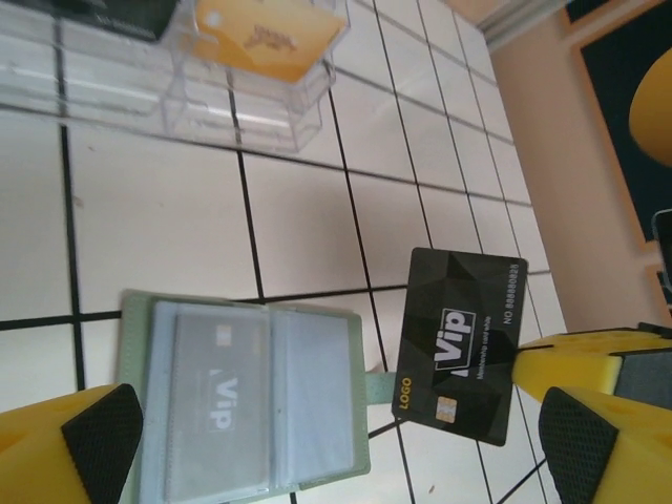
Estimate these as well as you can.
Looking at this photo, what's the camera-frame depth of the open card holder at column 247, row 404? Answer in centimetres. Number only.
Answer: 22.1
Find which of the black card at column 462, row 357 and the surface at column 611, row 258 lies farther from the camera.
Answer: surface at column 611, row 258
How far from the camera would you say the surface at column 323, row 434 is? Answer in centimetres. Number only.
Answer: 25.0
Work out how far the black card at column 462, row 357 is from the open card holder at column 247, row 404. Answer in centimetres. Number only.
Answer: 11.5
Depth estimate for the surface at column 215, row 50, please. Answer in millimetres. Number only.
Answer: 237
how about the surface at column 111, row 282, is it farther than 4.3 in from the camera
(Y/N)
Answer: Y
